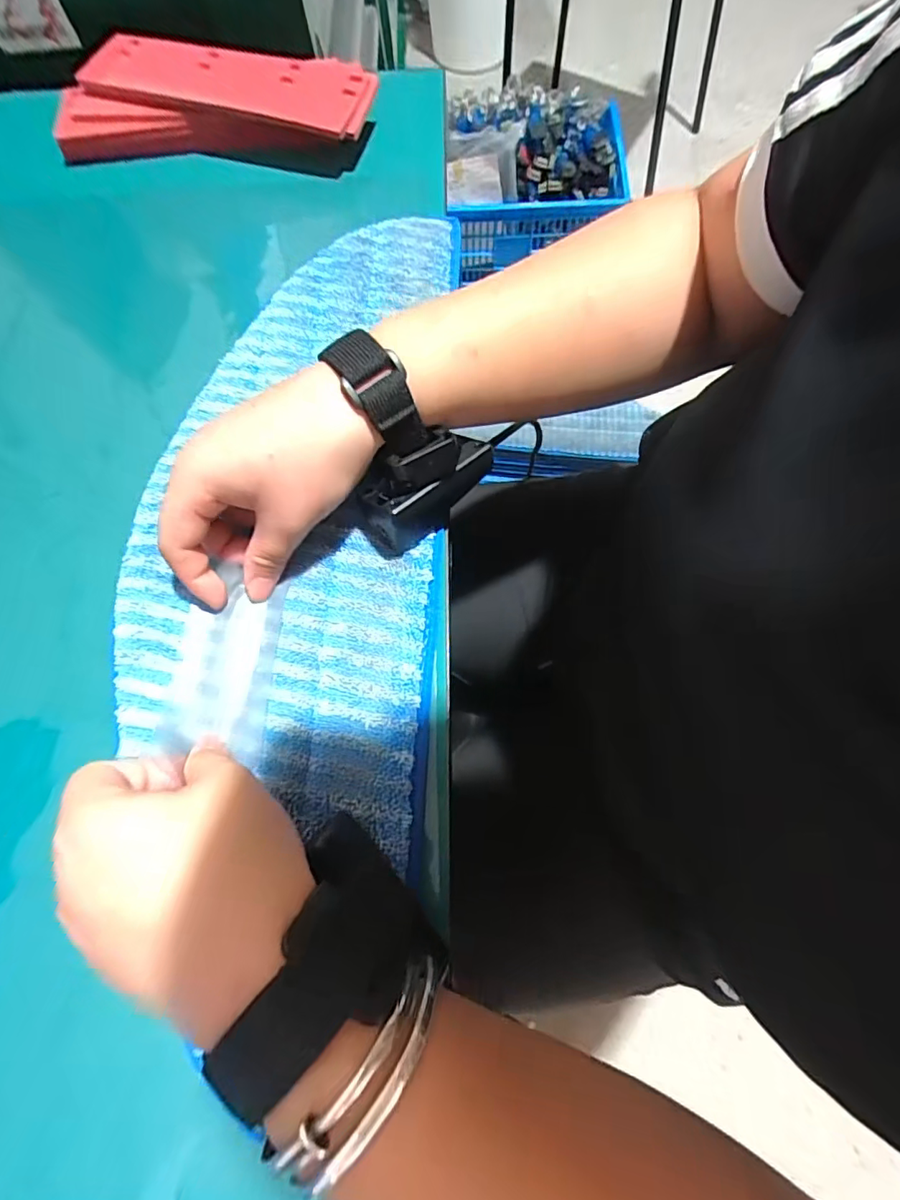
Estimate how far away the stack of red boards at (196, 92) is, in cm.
41.0
